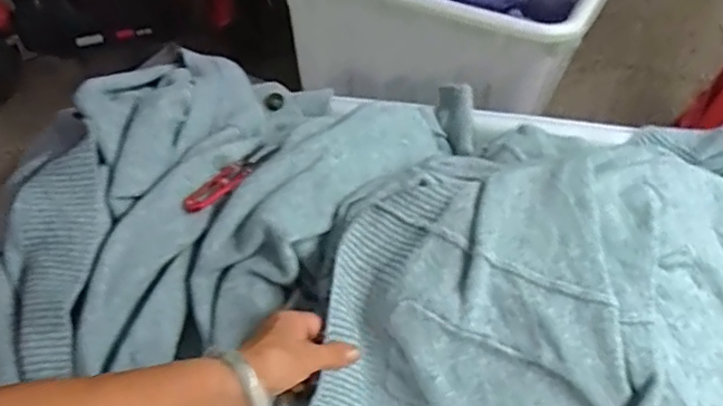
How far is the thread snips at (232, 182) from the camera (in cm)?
64.9
